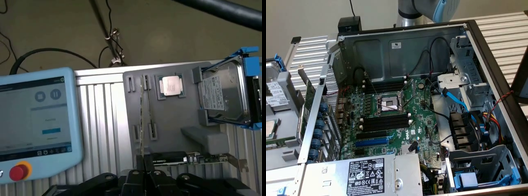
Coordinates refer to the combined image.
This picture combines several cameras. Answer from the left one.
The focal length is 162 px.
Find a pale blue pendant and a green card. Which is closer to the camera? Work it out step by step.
Pale blue pendant: at (37, 122), depth ≈ 34.5 cm
Green card: at (180, 158), depth ≈ 29.1 cm
Depths: 29.1 < 34.5
Closer: green card
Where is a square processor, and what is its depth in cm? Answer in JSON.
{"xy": [170, 86], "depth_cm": 35.7}
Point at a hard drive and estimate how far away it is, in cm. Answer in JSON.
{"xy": [225, 94], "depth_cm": 26.1}
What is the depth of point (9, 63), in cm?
125.4
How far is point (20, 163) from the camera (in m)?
0.331
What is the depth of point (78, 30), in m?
1.271
